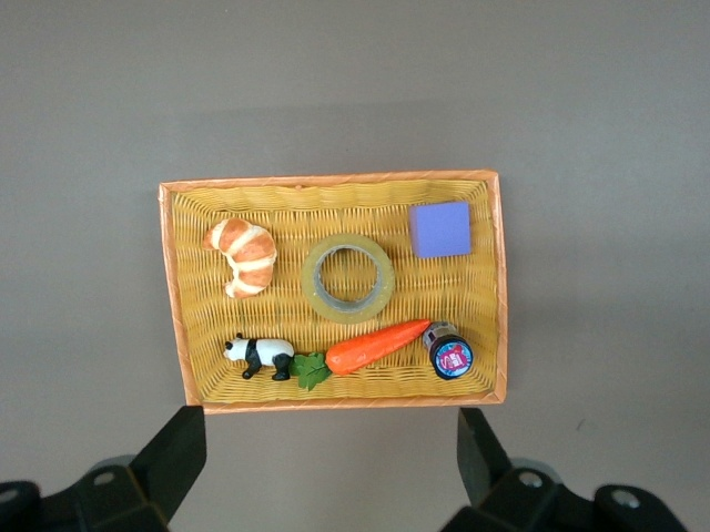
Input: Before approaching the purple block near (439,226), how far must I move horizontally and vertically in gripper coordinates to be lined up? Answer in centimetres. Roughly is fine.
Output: Go 10 centimetres right and 8 centimetres up.
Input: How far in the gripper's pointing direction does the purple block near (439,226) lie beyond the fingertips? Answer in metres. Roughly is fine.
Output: Around 0.34 metres to go.
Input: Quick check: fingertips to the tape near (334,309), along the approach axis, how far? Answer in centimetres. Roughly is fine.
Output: Still 36 centimetres.
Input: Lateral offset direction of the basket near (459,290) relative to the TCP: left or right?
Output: The answer is right.
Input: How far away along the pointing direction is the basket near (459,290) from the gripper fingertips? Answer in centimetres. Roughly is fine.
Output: Around 40 centimetres to go.
